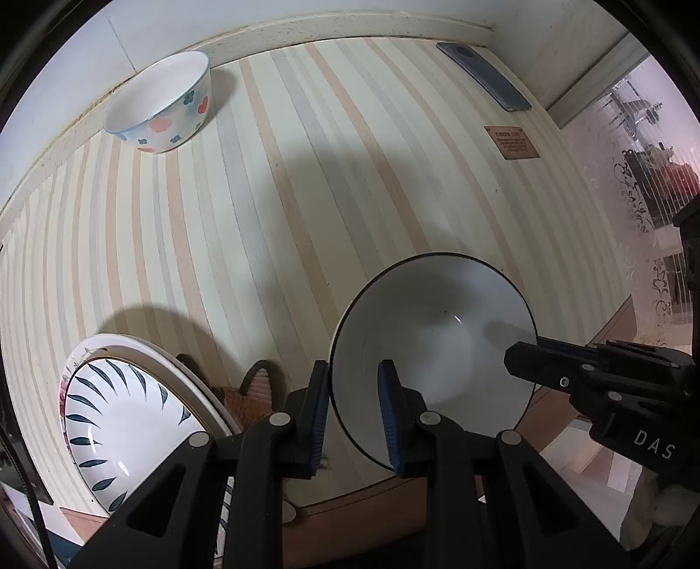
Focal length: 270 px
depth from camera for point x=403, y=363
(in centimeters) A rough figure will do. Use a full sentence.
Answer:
Along the camera's viewing axis, point x=403, y=363 is 16 cm out.
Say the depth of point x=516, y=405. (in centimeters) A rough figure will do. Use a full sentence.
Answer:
Measured from the camera, point x=516, y=405 is 12 cm away.
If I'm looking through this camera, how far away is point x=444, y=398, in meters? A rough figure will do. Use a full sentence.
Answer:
The estimated depth of point x=444, y=398 from the camera is 0.15 m.
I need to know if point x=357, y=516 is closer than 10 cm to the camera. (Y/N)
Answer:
N
